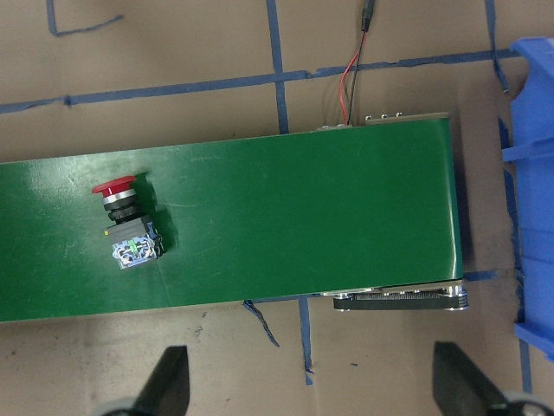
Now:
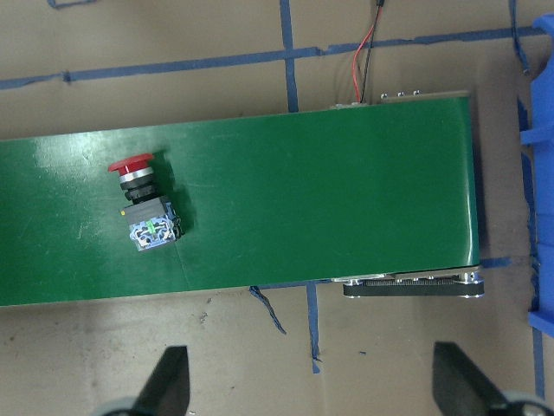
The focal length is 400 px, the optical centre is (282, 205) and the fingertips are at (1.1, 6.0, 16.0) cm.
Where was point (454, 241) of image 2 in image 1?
[438, 255]
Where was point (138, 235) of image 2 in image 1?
[120, 253]
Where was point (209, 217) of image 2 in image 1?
[190, 235]
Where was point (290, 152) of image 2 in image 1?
[267, 173]
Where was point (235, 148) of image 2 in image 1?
[213, 170]
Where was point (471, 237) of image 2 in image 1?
[454, 251]
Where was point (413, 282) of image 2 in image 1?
[400, 296]
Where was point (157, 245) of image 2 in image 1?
[139, 263]
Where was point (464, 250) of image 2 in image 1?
[448, 264]
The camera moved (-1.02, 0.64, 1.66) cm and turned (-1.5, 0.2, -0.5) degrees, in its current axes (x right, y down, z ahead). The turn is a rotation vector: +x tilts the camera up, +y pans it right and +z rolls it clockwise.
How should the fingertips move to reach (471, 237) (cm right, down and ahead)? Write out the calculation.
Match in image 1: (454, 251)
Lens distortion: small
With the camera's turn undone = (454, 251) rotated by (1.5, -0.2, 0.5) degrees = (452, 242)
Parallax in x = 452 - 471 = -19 px
Pixels from centre = 452 - 282 = 170 px
Depth = (focal length * move right - pixels from centre * move ahead) / parallax = (400 * (-1.02) - 170 * 1.66) / (-19) = (-408 - 282.2) / (-19) = -690.2 / (-19) = 36.3 cm
Right of the camera = (x - centre x) * depth / focal length = (471 - 282) * 36.3 / 400 = 17.2 cm
Down from the camera = (y - centre y) * depth / focal length = (237 - 205) * 36.3 / 400 = 2.9 cm
From the fingertips = (right, down, depth) - fingertips = (17.2, 2.9, 36.3) - (1.1, 6.0, 16.0) = (16.1, -3.1, 20.3) cm
Between the fingers? no
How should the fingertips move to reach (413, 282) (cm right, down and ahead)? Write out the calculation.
Match in image 1: (400, 296)
Lens distortion: small
With the camera's turn undone = (400, 296) rotated by (1.5, -0.2, 0.5) degrees = (397, 286)
Parallax in x = 397 - 413 = -16 px
Pixels from centre = 397 - 282 = 115 px
Depth = (focal length * move right - pixels from centre * move ahead) / parallax = (400 * (-1.02) - 115 * 1.66) / (-16) = (-408 - 190.9) / (-16) = -598.9 / (-16) = 37.4 cm
Right of the camera = (x - centre x) * depth / focal length = (413 - 282) * 37.4 / 400 = 12.2 cm
Down from the camera = (y - centre y) * depth / focal length = (282 - 205) * 37.4 / 400 = 7.2 cm
From the fingertips = (right, down, depth) - fingertips = (12.2, 7.2, 37.4) - (1.1, 6.0, 16.0) = (11.1, 1.2, 21.4) cm
Between the fingers? no
